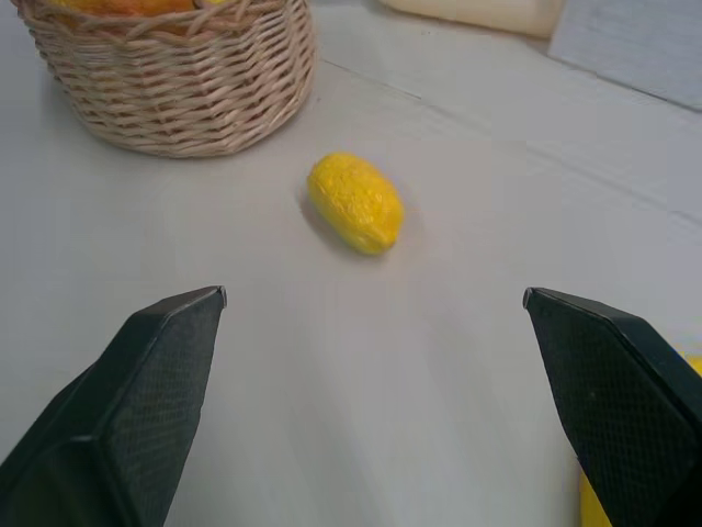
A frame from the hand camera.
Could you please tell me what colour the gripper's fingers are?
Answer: Black or very dark
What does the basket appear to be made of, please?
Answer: Woven wicker
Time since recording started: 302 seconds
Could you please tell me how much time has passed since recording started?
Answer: 302 seconds have passed since recording started.
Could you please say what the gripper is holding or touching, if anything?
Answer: Nothing
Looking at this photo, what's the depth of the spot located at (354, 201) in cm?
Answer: The spot located at (354, 201) is at a depth of 25.0 cm.
